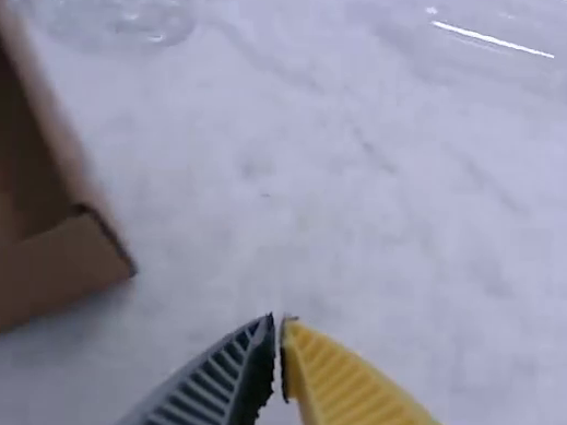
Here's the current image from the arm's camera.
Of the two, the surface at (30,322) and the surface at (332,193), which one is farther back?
the surface at (332,193)
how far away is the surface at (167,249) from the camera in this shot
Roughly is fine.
23 centimetres
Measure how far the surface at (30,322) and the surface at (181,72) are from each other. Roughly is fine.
15 centimetres
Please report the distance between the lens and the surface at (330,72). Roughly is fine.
28 centimetres
